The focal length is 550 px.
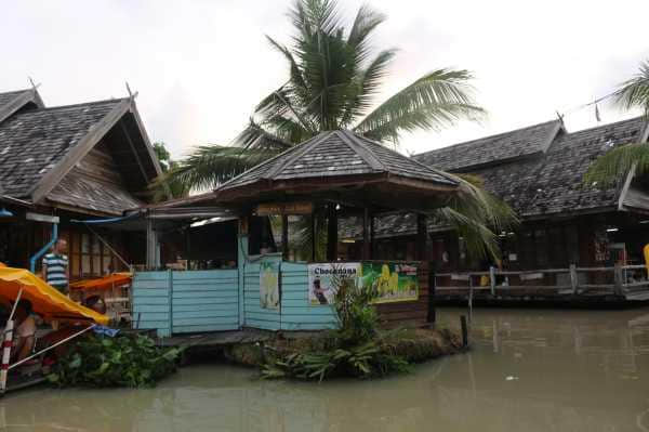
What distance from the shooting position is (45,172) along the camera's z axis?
10.8 m

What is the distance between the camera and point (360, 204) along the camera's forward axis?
975cm

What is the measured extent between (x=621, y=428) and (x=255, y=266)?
5841 millimetres

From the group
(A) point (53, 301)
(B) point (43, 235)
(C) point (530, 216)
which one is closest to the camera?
(A) point (53, 301)

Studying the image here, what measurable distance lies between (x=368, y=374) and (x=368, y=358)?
0.66 ft

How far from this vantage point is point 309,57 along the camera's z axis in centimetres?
1338

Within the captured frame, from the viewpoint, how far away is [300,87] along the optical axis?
14.0m

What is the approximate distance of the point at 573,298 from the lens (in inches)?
632

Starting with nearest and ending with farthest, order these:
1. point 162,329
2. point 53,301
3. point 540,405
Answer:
point 540,405, point 53,301, point 162,329

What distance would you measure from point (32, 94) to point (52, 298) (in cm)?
997

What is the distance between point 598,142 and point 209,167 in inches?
509

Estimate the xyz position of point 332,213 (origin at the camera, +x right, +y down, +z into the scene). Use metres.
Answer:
(0.15, -0.04, 10.49)

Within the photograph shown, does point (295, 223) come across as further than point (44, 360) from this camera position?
Yes

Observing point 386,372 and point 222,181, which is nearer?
point 386,372

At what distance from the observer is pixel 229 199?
925 centimetres

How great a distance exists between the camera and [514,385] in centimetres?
703

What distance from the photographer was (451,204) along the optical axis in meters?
11.6

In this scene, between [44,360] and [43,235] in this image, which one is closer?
[44,360]

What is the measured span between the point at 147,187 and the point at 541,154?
534 inches

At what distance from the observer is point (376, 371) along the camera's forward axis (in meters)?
7.66

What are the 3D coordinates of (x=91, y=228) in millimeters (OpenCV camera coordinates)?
(-5408, 301, 12844)

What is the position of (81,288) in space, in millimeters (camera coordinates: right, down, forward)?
(-4427, 1321, 10094)

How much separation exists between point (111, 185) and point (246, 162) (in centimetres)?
371
